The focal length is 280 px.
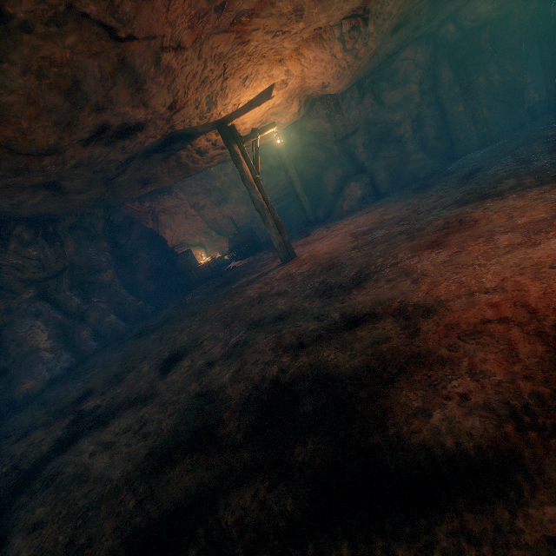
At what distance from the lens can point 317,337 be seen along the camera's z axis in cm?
412

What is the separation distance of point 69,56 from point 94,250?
33.3 feet

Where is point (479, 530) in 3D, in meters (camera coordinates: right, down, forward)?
(1.12, 1.40, 1.54)

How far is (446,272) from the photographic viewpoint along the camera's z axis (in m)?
4.08

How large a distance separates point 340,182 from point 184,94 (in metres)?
9.58

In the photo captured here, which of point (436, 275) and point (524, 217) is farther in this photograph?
point (524, 217)

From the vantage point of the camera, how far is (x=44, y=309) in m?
10.0

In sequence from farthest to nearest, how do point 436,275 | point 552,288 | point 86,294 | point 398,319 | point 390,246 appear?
point 86,294 → point 390,246 → point 436,275 → point 398,319 → point 552,288

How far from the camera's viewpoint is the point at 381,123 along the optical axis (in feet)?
41.9

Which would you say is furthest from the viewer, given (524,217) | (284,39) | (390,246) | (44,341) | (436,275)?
(44,341)

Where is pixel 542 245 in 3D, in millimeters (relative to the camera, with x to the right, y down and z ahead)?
(3477, -428, 3654)

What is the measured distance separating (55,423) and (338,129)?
13592 millimetres

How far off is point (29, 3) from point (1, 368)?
10149 mm

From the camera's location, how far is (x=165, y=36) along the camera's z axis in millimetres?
4578

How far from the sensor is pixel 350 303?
4.68m

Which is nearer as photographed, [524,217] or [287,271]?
[524,217]

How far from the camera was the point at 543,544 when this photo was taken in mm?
1375

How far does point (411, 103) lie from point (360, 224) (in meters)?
7.39

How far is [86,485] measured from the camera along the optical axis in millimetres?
3398

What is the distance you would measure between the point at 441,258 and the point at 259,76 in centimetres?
686

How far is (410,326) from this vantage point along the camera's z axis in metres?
3.48

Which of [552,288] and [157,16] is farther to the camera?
[157,16]

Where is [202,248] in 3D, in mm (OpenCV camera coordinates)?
(-4502, -1744, 16656)
